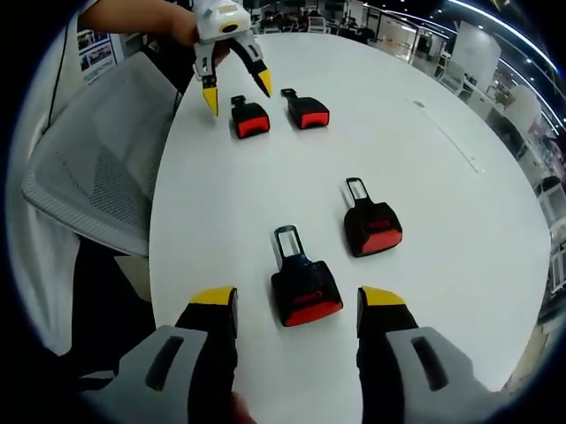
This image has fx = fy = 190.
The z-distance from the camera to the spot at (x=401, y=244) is 186 millimeters.
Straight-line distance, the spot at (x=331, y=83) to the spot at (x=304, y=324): 511 millimeters.
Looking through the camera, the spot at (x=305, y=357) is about 128 millimeters away.
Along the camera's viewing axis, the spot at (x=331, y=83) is 395 millimeters out.
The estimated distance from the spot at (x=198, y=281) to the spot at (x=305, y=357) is 123 millimeters.
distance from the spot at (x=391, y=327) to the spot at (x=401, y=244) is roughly 152 millimeters
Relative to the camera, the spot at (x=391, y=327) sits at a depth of 62 millimeters.
